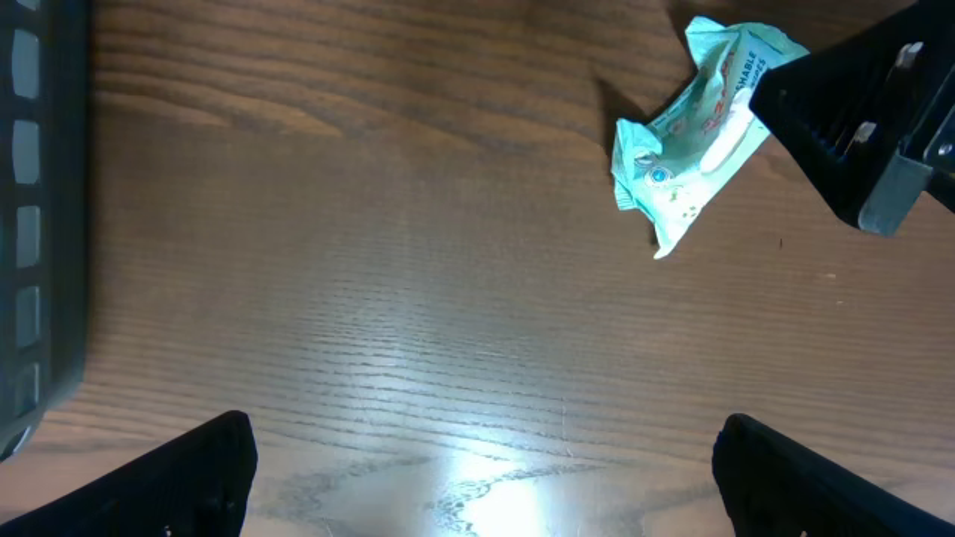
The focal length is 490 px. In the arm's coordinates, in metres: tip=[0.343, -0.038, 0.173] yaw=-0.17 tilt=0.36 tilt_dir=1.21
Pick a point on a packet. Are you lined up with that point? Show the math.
Packet: pixel (681, 155)
Going straight down, the gripper lands at: (457, 295)
Gap right in the image: about 0.108 m
Gap up in the image: about 0.075 m
Image right, in the arm's axes = (cos(yaw), sin(yaw)) = (cos(-0.17), sin(-0.17)) = (0.986, -0.169)
Image up, in the arm's axes = (-sin(yaw), cos(yaw)) = (0.169, 0.986)
Move = gap right * image right + gap up * image up = 0.108 * (0.986, -0.169) + 0.075 * (0.169, 0.986) = (0.119, 0.056) m
Target = tip + move = (0.343, -0.038) + (0.119, 0.056) = (0.462, 0.018) m
Distance to move = sqrt(0.119^2 + 0.056^2) = 0.132 m
Lined up (within 0.02 m)? 0.132 >= 0.02, so no
